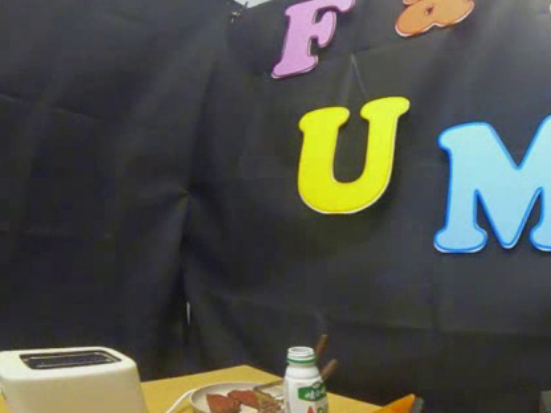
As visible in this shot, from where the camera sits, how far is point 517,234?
690 millimetres

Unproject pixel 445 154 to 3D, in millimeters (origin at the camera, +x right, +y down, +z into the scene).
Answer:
(347, -128, 844)

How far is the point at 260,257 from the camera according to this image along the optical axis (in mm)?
1181

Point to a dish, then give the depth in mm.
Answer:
(227,401), 779 mm

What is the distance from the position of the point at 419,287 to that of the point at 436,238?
120 mm

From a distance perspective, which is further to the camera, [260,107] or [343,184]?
[260,107]

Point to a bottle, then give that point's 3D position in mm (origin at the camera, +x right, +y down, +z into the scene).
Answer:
(305, 399), at (17, 289, 536)

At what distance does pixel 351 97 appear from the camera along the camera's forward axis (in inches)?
42.45

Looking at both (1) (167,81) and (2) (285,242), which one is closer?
(2) (285,242)

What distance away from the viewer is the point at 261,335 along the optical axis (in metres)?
1.14

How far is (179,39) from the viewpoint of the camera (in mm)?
1476

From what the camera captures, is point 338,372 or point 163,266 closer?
point 338,372

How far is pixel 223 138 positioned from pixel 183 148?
16.6 centimetres

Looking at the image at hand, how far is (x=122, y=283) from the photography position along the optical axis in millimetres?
1301

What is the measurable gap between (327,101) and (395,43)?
0.25 meters

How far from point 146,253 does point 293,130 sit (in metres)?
0.64

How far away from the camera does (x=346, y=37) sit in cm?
116.4

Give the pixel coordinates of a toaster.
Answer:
(73, 404)

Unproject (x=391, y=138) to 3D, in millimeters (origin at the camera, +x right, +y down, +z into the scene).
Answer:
(256, -178, 953)

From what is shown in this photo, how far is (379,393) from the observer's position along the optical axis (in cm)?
84.9
